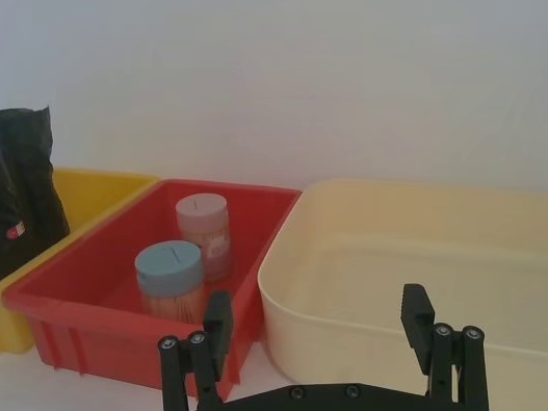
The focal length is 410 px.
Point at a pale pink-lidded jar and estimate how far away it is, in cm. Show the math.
Location: (201, 211)
Opposite edges: (199, 193), (212, 281)
Span in pixels = sqrt((212 - 199)^2 + (281 - 193)^2) = 89 px
Physical span ≈ 8.8 cm
Depth = focal length * physical span / span in pixels = 410 * 8.8 / 89 = 40.5 cm
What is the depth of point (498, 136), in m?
0.43
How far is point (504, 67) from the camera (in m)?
0.40
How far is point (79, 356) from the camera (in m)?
0.30
